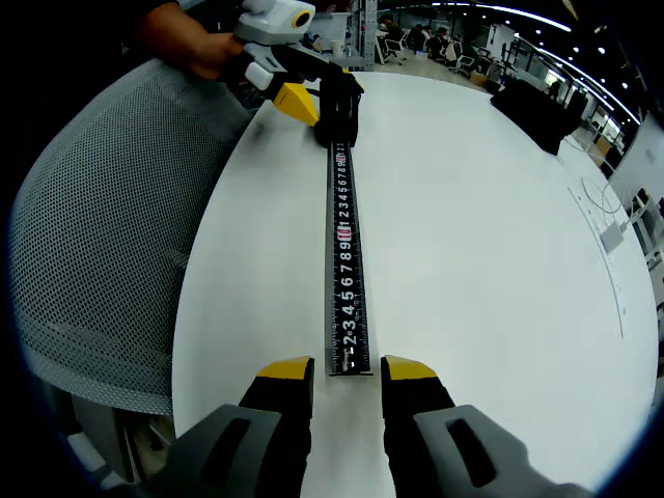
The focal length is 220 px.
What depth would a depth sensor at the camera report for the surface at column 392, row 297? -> The surface at column 392, row 297 lies at roughly 15.5 centimetres from the camera.
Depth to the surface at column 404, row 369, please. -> Along the camera's viewing axis, the surface at column 404, row 369 is 8.6 centimetres out.
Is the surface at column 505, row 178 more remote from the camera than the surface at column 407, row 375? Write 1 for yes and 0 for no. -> 1
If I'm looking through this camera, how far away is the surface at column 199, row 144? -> The distance from the camera to the surface at column 199, row 144 is 22.4 centimetres.
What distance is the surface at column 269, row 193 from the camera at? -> The surface at column 269, row 193 is at a depth of 20.9 centimetres.
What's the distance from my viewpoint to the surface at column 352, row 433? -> In camera coordinates, the surface at column 352, row 433 has a depth of 10.9 centimetres.
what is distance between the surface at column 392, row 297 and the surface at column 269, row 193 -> The distance separating the surface at column 392, row 297 and the surface at column 269, row 193 is roughly 15.3 centimetres.
